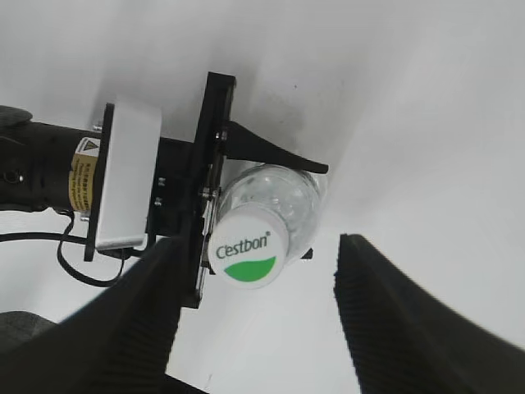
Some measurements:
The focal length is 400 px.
- Does the white cap at [248, 241] come in wider than 1 centimetre? Write 1 for yes and 0 for no.
- 1
- How far should the bottle at [268, 211] move left/right, up/down and forward/back, in the camera's frame, to reach where the white cap at [248, 241] is?
- Left: 0.8 centimetres, down: 1.2 centimetres, back: 0.3 centimetres.
